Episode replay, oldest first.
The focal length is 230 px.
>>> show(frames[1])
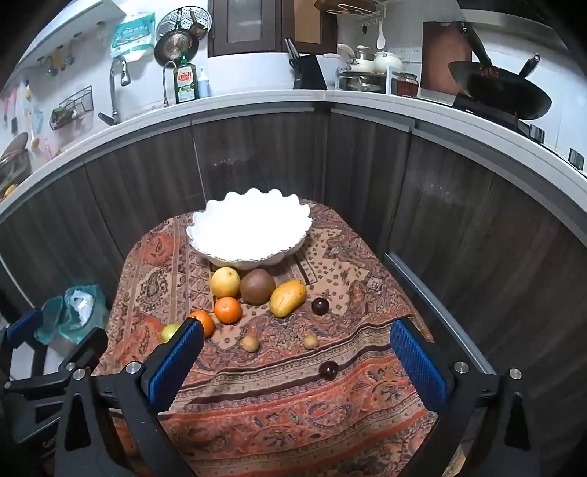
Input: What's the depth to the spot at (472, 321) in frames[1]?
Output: 34.4 centimetres
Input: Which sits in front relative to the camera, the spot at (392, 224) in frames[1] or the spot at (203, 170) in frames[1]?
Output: the spot at (392, 224) in frames[1]
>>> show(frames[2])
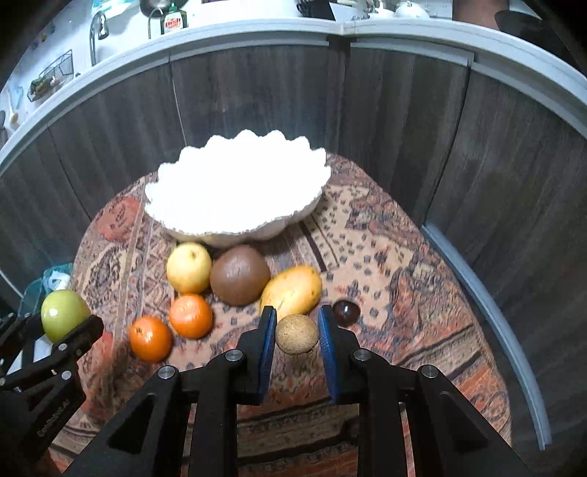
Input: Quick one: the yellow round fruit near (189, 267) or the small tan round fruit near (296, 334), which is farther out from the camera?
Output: the yellow round fruit
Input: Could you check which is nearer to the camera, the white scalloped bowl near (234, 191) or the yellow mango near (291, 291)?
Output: the yellow mango
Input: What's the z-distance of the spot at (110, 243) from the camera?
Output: 29.4 centimetres
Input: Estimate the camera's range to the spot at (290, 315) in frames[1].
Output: 37.4 centimetres
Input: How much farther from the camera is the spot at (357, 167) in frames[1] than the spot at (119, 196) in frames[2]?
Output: 21.5 centimetres
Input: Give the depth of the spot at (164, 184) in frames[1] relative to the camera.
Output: 61.7 centimetres
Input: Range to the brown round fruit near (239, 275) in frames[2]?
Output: 21.5 centimetres
